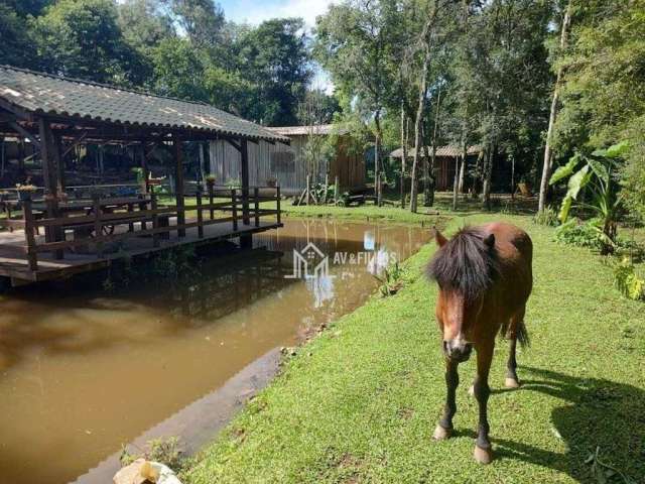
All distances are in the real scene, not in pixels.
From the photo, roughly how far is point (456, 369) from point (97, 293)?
23.8ft

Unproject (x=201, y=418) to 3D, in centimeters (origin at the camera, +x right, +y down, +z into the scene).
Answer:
(-123, 179, 421)

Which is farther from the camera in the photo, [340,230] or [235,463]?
[340,230]

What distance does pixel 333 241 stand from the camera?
13.5m

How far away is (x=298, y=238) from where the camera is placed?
14211 mm

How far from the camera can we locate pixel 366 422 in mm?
3445

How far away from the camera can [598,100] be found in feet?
25.5

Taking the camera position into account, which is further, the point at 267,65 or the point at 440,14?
the point at 267,65

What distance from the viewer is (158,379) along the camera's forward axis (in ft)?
16.2

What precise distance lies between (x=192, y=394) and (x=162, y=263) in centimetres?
549

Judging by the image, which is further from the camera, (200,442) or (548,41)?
(548,41)

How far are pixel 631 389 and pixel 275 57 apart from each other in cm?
3905

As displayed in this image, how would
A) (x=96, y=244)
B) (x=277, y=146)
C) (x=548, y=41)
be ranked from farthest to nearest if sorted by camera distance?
(x=277, y=146), (x=548, y=41), (x=96, y=244)

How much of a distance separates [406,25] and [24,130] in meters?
15.0

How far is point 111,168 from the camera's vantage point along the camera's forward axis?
2497 cm

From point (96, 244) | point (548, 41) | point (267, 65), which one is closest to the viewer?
point (96, 244)

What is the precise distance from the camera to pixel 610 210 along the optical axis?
29.1ft

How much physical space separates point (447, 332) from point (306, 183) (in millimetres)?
20322

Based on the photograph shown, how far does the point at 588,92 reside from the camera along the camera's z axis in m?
8.69

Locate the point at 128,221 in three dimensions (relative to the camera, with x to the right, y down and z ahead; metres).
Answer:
(-4.38, -0.47, 9.38)

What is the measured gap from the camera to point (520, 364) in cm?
433

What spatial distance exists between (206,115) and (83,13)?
899 inches

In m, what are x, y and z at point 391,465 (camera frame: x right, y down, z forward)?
(0.49, 1.59, 2.95)
